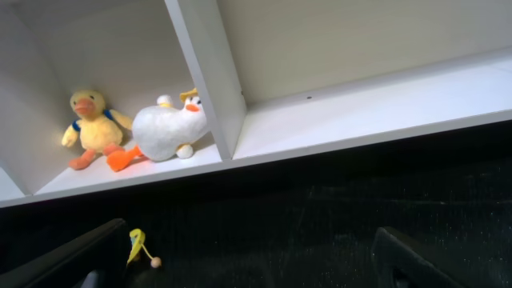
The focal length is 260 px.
[request] The white plush duck seen at (168,128) lands on which side, left or right, if the image is flipped side-to-side?
[reply] Right.
[request] If air were blown at the white plush duck seen at (168,128) from the outside inward toward the photo's middle, which way would the white plush duck seen at (168,128) be pushed, right or left?
[reply] Right.
[request] Suppose the planner mirrors the frame horizontally. Which side, left or right, holds the yellow plush duck seen at (97,128)?
[reply] Right.
